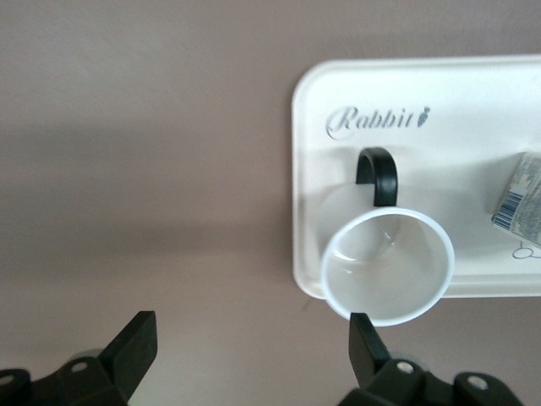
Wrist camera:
From the camera's view, if the gripper moved a little leftward, would the space between it and the cup get larger or smaller?
Answer: Larger
Which of the black handle or the cup sits with a smaller gap to the image's upper border?
Answer: The black handle
In a right-to-left scan of the image, is the black handle met before or after the midpoint?
Answer: Before
